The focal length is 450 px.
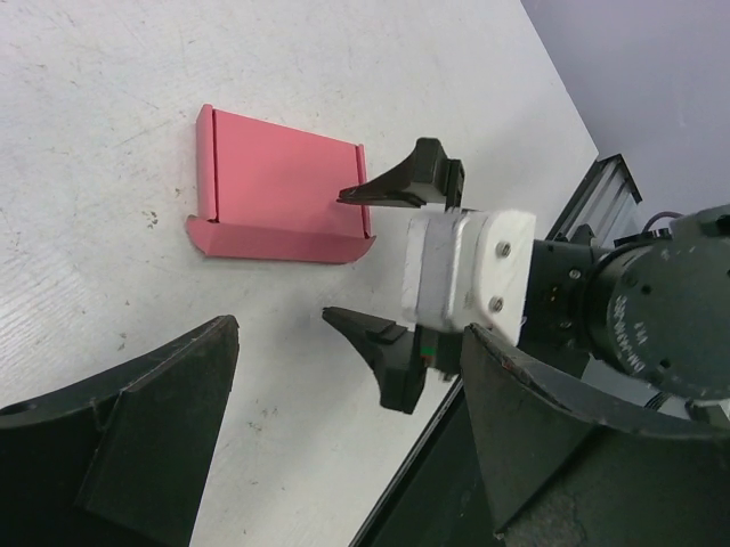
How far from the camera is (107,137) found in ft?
0.911

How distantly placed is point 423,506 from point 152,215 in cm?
30.6

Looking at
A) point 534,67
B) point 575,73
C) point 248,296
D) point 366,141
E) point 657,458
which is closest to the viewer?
point 657,458

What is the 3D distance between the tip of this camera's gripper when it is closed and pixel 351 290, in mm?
219

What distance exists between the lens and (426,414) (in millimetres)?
392

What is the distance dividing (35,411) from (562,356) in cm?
54.7

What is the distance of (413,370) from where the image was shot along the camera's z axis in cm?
22.9

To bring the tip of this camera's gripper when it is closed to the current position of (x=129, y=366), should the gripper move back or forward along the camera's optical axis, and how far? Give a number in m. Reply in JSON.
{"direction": "back", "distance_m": 0.050}

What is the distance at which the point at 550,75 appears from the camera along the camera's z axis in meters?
0.656

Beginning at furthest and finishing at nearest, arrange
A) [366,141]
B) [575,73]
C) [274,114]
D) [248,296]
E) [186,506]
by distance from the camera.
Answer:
[575,73] → [366,141] → [274,114] → [248,296] → [186,506]

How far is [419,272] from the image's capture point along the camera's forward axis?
0.157 meters

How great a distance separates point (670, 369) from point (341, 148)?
10.25 inches

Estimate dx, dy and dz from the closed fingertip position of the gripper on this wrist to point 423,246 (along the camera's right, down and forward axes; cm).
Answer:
(2.6, -2.8, 0.6)

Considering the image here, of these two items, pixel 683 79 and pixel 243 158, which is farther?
pixel 683 79

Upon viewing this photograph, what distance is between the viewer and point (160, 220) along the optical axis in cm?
28.8

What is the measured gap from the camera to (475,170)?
0.500 m

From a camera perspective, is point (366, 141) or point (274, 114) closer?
point (274, 114)

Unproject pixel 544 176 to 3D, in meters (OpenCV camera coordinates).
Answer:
(0.240, -0.136, 0.590)

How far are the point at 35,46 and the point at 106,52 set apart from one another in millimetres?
38

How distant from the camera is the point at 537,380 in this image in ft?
0.305

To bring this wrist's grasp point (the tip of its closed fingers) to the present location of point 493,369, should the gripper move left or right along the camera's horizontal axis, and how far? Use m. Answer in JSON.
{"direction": "right", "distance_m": 0.038}

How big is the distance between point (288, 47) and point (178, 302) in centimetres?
23.6

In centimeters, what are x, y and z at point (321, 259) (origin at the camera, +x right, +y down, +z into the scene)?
(-3.2, -1.5, 34.2)

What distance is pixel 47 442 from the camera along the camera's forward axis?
2.42 inches

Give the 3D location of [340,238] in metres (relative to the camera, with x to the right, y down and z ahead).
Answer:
(-0.016, -0.030, 0.333)

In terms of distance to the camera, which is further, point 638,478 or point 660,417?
point 660,417

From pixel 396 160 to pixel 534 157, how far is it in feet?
0.826
